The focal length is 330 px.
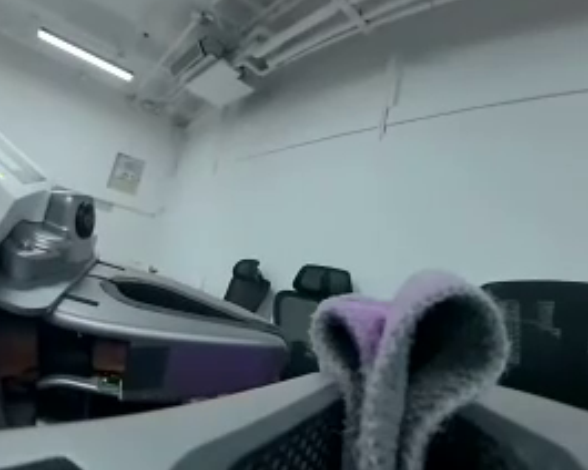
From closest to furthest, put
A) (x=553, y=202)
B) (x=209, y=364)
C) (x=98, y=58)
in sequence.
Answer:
(x=209, y=364), (x=553, y=202), (x=98, y=58)

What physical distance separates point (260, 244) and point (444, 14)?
243.3 cm

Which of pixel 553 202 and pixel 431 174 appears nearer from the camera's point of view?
pixel 553 202

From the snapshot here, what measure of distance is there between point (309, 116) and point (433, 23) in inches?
53.89

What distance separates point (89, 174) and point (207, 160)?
200.0cm

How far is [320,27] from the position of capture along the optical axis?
230.9 centimetres

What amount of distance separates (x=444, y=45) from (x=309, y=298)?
1.939 m

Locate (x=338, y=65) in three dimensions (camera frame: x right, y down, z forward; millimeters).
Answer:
(351, -1579, 2857)

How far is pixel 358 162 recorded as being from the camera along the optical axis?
7.512 feet

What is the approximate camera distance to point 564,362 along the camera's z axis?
0.300m

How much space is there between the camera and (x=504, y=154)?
4.618ft

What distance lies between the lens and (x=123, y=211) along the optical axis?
546.5cm

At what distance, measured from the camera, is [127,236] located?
551.4 cm

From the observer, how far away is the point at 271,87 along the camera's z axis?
12.645 feet

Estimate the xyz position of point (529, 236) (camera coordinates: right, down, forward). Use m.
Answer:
(1.040, 0.021, 1.236)

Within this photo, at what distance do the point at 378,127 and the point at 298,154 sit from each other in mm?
908

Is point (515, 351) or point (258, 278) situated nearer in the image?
point (515, 351)

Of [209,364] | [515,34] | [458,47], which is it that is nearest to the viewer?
[209,364]

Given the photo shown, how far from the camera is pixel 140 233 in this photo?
5.631 meters

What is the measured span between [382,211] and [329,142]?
912mm

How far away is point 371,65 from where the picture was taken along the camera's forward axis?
2.468 meters

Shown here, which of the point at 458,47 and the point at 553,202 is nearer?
the point at 553,202

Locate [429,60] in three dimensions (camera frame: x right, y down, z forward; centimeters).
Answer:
(88.7, -122.3, 197.8)
